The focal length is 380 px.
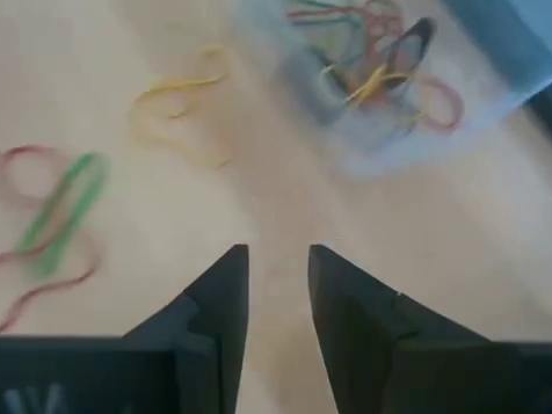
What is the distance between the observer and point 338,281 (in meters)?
0.084

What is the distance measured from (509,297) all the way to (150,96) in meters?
0.285

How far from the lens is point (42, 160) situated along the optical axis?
0.227m

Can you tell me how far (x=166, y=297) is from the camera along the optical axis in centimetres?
22.3

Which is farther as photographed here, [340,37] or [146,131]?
[340,37]

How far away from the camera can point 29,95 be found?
0.236 meters

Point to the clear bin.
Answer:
[416, 69]

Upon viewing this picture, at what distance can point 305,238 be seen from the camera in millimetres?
253

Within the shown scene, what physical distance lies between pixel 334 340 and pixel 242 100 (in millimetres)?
215

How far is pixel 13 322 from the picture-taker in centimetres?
20.1

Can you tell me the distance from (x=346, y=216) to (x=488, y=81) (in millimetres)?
176

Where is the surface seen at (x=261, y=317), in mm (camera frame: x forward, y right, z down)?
(233, -9, 68)

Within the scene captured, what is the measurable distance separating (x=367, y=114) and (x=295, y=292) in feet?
0.469

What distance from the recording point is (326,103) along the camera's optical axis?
0.925 ft

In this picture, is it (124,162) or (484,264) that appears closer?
(124,162)

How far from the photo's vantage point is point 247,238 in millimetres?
244

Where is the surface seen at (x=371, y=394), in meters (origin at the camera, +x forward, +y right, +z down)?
(0.070, 0.017, 0.034)

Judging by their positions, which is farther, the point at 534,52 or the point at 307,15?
the point at 534,52
